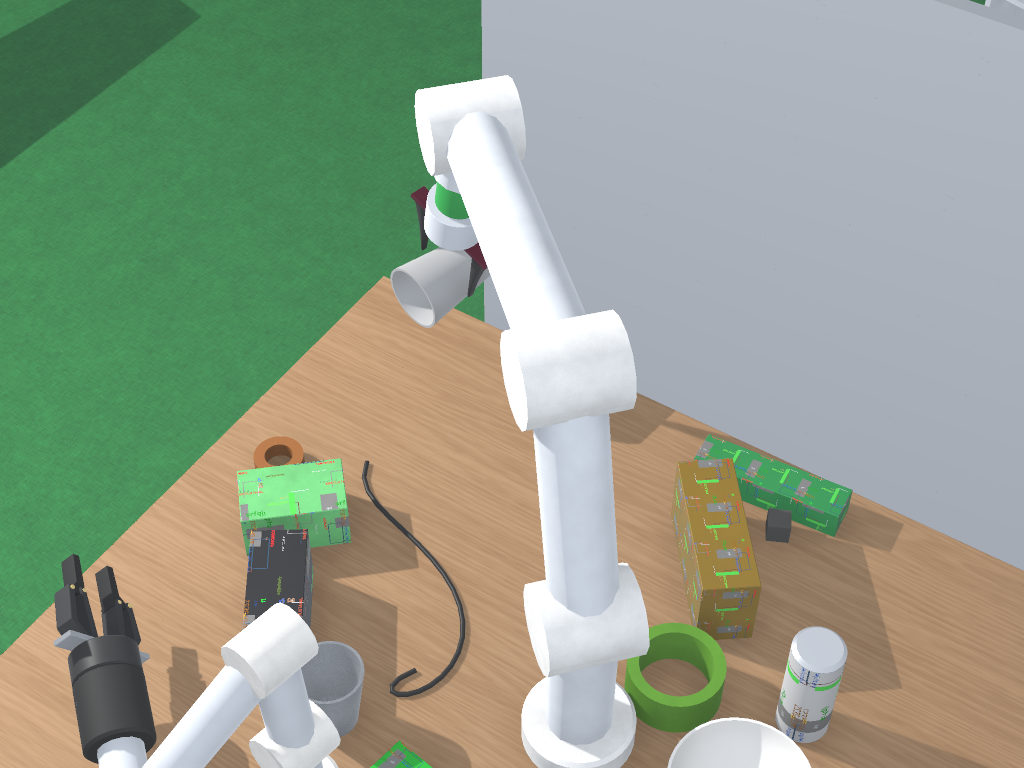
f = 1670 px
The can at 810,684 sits 159 centimetres from the camera.
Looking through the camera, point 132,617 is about 169 centimetres away.
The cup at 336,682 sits 169 centimetres from the camera.
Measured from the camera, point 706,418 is 235 centimetres away.
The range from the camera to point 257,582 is 171 centimetres.
